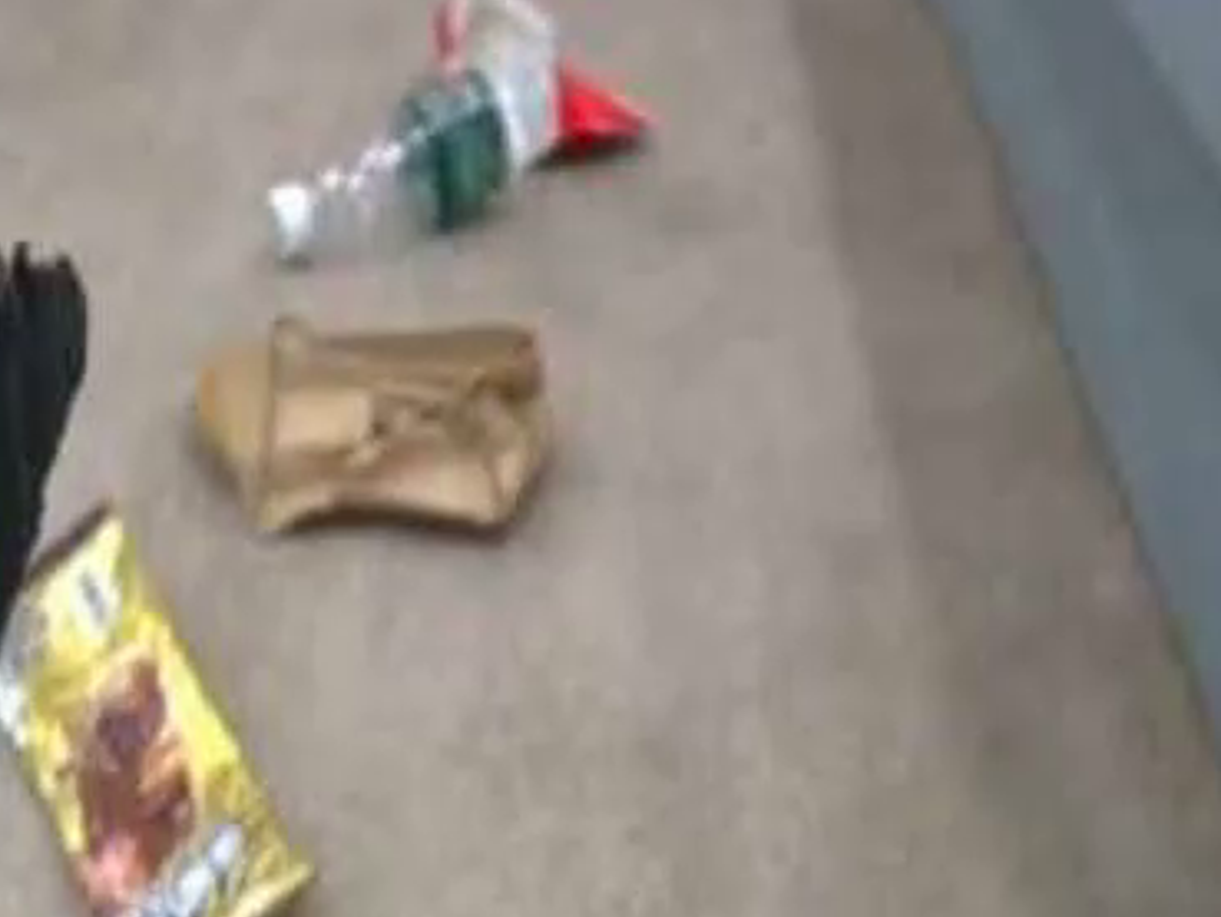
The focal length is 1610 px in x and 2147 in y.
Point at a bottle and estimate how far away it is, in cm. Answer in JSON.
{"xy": [464, 134], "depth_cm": 99.0}
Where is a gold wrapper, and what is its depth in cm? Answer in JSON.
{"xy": [186, 862], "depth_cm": 62.5}
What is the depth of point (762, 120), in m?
1.159
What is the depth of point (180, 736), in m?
0.668
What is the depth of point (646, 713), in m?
0.721
